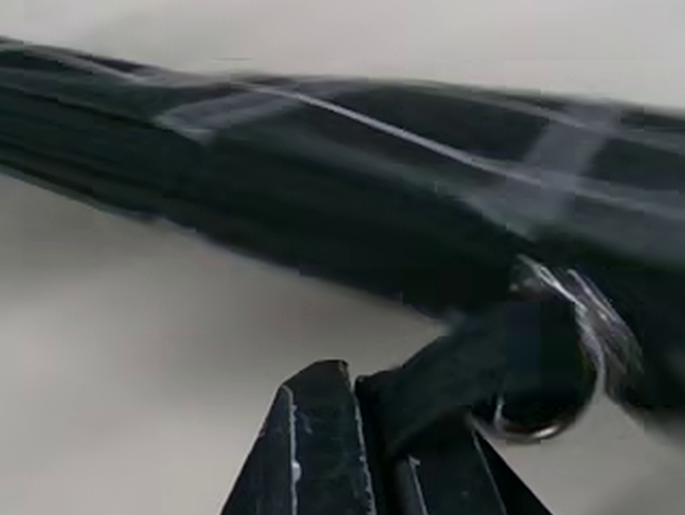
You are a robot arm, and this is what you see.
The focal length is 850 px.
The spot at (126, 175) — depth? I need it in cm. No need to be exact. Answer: 12 centimetres
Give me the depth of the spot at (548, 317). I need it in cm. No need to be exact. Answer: 8 centimetres
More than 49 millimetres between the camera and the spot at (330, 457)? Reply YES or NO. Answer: YES
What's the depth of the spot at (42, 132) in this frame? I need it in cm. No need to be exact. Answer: 13 centimetres
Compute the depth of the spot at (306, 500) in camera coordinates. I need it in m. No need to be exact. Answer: 0.07 metres
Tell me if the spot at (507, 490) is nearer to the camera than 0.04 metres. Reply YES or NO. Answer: NO
